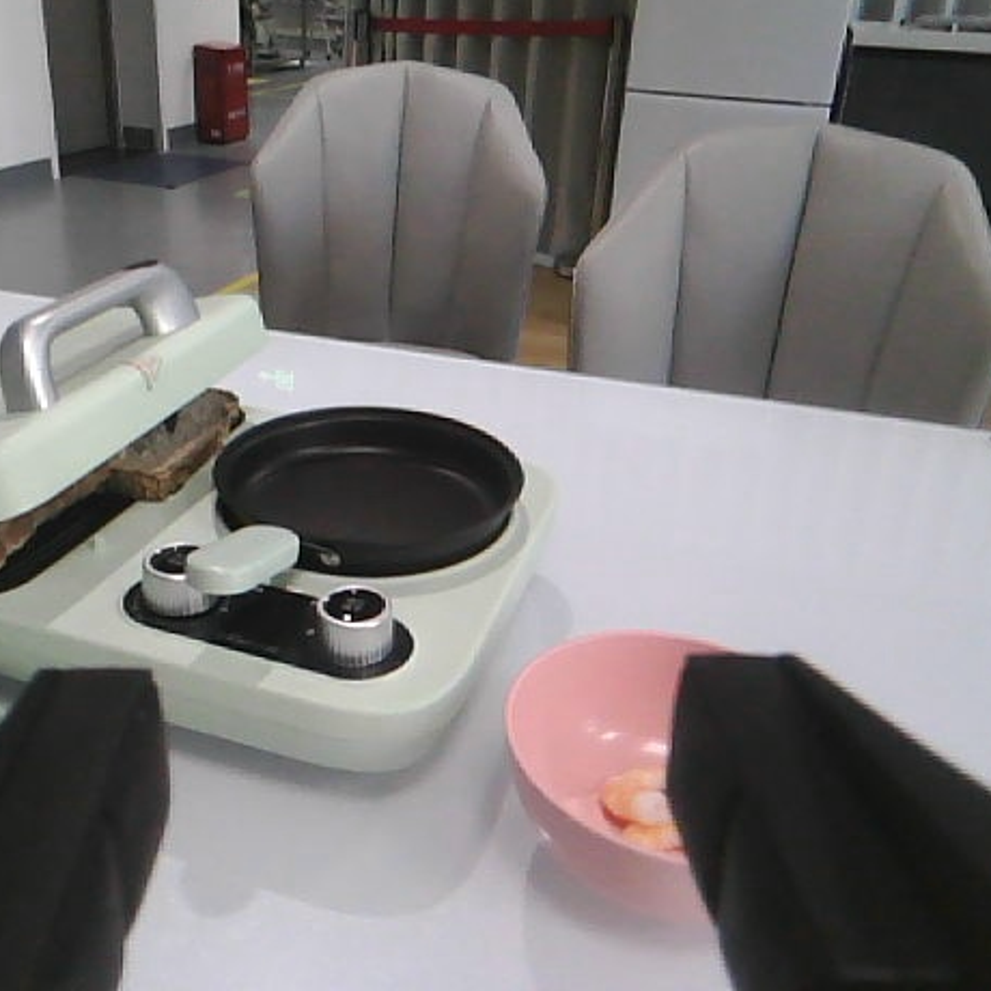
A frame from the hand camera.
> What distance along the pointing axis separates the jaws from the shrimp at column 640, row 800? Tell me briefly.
0.247 m or so.
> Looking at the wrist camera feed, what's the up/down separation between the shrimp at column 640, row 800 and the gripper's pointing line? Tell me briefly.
Approximately 0.205 m down.
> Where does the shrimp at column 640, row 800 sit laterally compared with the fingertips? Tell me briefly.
Approximately 0.092 m to the right.
